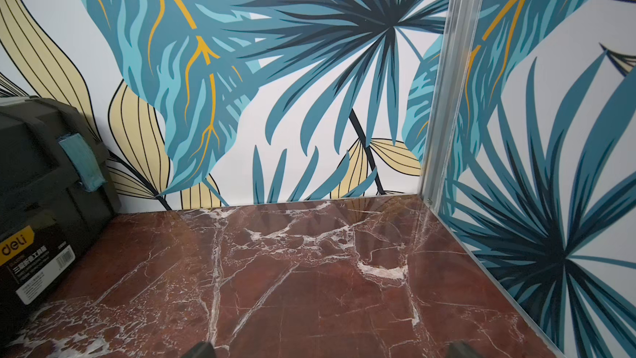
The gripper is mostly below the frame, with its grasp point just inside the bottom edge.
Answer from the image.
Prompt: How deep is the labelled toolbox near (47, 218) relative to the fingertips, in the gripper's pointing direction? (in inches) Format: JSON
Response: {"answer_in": 8}

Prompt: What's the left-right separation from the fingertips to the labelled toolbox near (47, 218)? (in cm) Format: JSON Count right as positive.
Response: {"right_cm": -34}

